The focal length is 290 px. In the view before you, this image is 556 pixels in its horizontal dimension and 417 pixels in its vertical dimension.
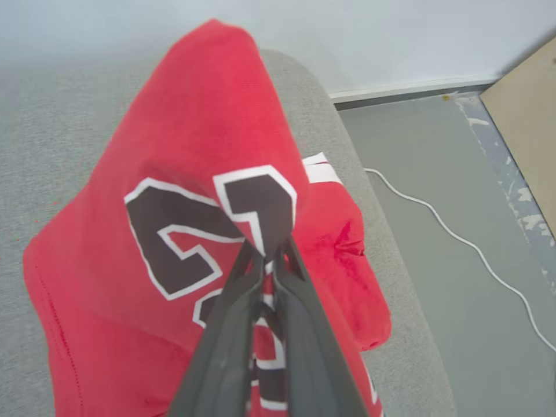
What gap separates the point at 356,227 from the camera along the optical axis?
0.254 m

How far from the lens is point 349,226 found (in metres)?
0.251

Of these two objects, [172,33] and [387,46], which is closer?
[172,33]

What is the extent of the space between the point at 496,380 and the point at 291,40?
0.931 meters

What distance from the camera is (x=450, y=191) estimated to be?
851mm

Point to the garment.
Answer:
[186, 173]

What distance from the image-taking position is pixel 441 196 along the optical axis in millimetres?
836

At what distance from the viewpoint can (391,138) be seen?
33.97 inches

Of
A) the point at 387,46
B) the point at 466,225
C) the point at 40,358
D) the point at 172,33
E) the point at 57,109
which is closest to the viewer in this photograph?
the point at 40,358

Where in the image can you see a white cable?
(475, 247)

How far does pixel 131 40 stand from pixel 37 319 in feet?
1.233

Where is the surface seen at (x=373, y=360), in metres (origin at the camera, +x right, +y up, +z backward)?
(0.086, -0.137, -0.247)

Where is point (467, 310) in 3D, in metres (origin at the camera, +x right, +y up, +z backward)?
(0.506, -0.271, -0.739)

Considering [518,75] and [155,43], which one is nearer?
[155,43]

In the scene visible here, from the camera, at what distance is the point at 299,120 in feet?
1.042

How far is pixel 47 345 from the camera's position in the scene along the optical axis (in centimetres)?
18.1

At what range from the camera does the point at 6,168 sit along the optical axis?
218 mm

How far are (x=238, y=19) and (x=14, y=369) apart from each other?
18.46 inches

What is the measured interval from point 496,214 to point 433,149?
0.277 metres
